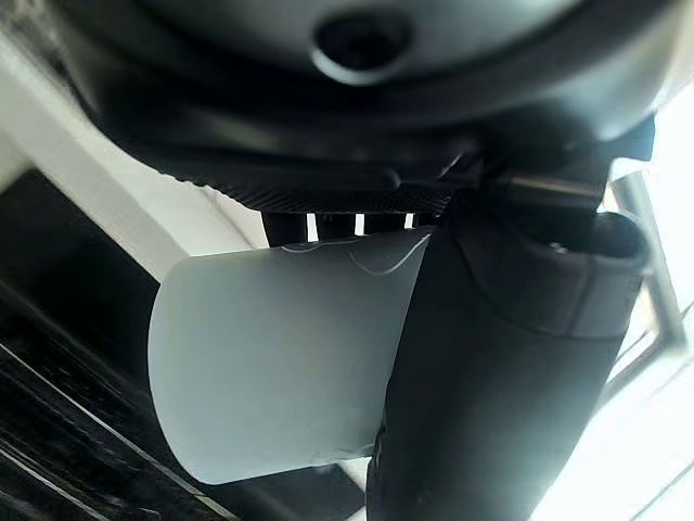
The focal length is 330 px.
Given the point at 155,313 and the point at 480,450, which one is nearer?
the point at 480,450

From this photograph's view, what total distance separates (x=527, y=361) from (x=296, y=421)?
0.211ft

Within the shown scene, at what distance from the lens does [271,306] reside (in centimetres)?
9.3

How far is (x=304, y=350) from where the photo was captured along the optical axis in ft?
0.298

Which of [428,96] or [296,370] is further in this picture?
[296,370]

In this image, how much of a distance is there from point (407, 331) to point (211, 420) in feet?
0.203

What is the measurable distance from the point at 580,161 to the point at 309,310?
0.229 feet

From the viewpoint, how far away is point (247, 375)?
9.2 centimetres

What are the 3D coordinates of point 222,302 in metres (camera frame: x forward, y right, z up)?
(0.095, -0.041, -0.008)

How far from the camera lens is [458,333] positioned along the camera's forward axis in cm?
6.5

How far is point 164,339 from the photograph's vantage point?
0.096 meters

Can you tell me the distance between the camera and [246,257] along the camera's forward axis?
0.100 meters

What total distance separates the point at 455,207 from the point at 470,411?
41 mm

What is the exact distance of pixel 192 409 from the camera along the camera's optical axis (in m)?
0.093

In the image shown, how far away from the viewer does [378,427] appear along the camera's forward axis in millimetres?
93

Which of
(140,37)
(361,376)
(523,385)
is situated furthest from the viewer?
(361,376)

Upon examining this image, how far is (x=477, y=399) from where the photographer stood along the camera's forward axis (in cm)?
6.6

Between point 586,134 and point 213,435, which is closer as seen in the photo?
point 586,134

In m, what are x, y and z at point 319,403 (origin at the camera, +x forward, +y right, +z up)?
(0.092, -0.012, -0.036)

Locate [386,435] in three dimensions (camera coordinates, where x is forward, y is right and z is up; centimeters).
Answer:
(8.8, 0.6, -4.3)

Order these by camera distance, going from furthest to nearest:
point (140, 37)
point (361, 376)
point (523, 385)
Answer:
point (361, 376) → point (523, 385) → point (140, 37)
